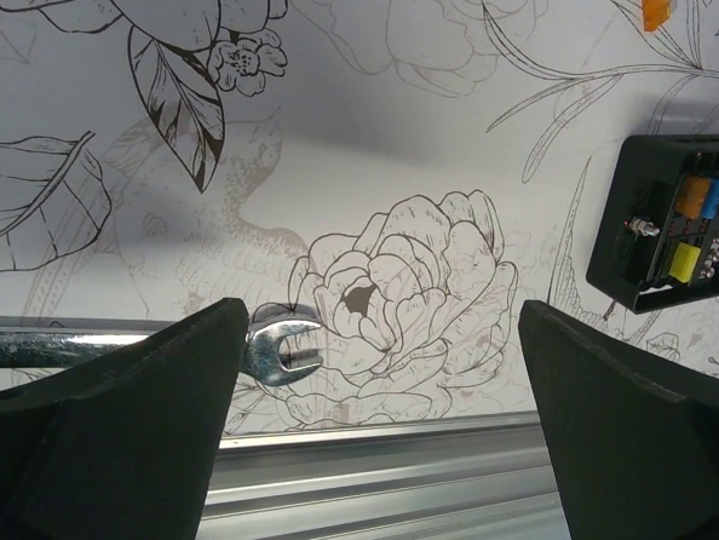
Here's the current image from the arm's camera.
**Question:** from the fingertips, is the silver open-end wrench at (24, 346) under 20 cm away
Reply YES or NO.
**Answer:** YES

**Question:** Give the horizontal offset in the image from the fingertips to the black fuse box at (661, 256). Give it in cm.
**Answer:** 14.5 to the right

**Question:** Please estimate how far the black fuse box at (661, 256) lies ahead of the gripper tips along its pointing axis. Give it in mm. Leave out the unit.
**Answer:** 68

